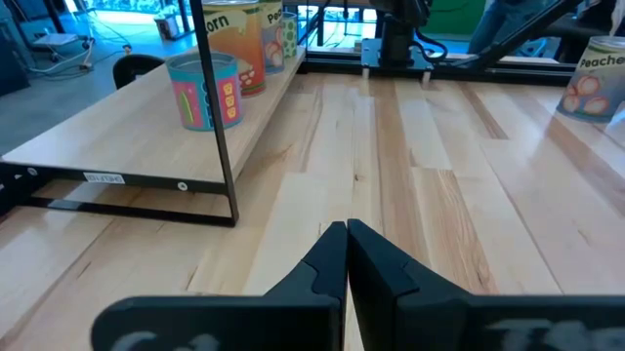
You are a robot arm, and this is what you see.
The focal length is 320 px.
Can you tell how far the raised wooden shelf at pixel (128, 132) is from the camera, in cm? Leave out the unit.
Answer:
29.8
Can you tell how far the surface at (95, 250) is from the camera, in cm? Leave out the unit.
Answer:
23.8
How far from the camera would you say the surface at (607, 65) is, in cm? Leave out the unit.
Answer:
39.0
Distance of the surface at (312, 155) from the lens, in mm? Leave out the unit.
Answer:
351
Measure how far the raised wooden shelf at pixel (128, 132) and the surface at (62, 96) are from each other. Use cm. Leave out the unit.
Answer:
269.2
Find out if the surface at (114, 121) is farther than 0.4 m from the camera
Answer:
No
